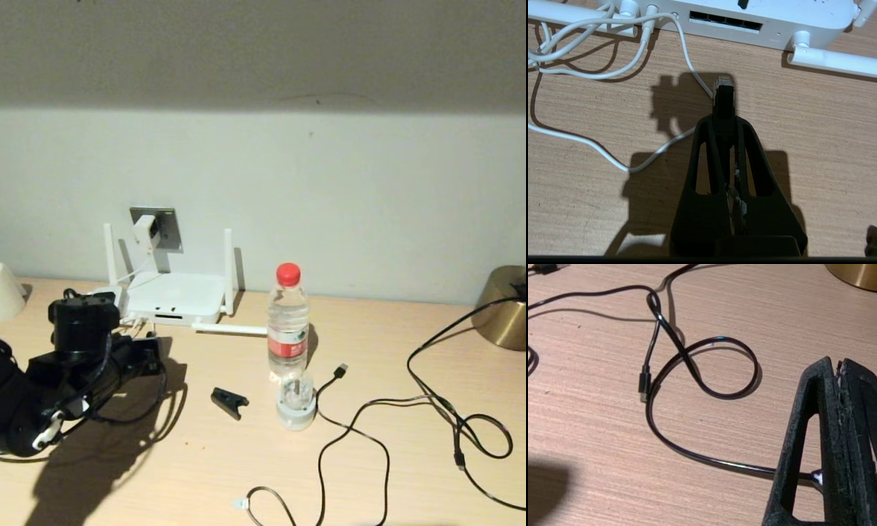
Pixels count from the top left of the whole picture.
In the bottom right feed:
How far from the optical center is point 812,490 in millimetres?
325

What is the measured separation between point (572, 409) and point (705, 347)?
0.400 ft

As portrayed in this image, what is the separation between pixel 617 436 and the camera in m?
0.365

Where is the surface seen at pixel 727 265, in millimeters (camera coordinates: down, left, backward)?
(-142, -30, -528)

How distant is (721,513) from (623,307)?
0.238 metres

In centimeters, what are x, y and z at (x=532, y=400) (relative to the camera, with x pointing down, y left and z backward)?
(0.4, 12.3, -38.9)

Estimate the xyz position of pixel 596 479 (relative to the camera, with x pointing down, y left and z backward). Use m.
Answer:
(0.056, 0.068, -0.339)

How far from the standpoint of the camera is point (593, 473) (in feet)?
1.122

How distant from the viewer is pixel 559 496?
0.330 metres

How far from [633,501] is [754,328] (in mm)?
204

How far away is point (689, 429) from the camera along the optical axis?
368 mm

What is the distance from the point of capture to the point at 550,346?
0.433m

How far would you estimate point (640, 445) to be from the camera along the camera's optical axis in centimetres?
35.8

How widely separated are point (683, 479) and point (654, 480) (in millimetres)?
19

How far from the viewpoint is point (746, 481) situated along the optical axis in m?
0.335

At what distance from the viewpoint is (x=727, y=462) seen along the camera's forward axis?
1.126 feet
